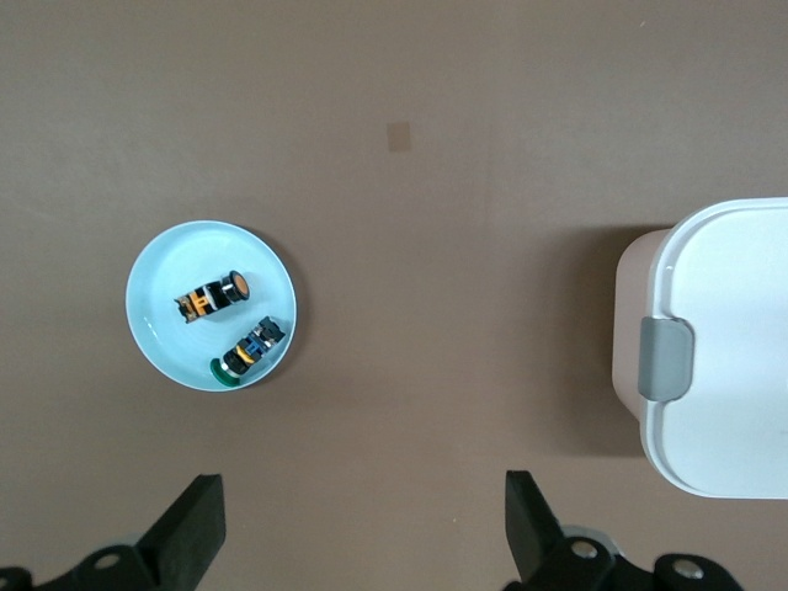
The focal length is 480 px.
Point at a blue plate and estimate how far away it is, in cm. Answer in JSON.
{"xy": [195, 253], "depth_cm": 52.0}
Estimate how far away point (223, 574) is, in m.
0.572
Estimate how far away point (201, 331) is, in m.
0.531
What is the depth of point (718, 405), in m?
0.364
